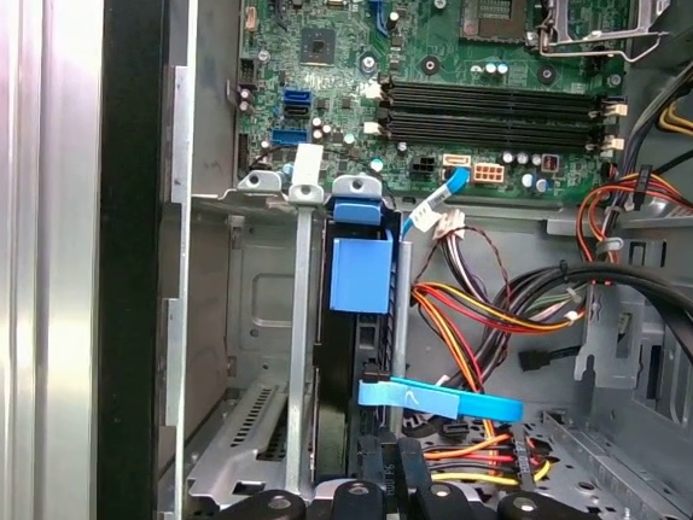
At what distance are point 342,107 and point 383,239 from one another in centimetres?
15.6

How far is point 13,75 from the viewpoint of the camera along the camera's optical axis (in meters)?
0.32

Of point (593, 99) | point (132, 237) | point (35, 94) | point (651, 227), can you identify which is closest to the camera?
point (132, 237)

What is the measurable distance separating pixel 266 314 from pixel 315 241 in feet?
0.53

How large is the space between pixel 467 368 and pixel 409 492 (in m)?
0.15

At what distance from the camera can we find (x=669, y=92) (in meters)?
0.29

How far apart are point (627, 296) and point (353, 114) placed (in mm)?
196

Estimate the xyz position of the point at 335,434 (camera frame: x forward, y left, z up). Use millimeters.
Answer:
(176, 4, -65)

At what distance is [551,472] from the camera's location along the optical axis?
24.7 centimetres

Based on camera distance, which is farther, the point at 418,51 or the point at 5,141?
the point at 5,141

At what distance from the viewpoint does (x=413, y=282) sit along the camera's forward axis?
0.32 metres

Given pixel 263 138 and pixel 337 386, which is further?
pixel 263 138

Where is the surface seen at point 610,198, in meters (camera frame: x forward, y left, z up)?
(0.300, -0.168, 0.039)

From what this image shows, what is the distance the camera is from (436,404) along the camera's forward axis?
0.516ft

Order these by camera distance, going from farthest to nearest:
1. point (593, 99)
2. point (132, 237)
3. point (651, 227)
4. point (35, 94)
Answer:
point (35, 94) → point (593, 99) → point (651, 227) → point (132, 237)

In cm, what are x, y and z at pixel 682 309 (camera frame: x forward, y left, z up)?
(21.9, -15.9, -2.3)

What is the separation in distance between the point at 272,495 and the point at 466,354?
0.18 m

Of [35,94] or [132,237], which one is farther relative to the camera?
[35,94]

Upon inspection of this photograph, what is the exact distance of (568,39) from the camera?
29.4 cm

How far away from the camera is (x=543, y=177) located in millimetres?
305

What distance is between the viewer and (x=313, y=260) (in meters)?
0.17

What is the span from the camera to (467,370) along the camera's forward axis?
25.2cm

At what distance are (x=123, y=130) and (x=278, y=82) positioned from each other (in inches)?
6.69
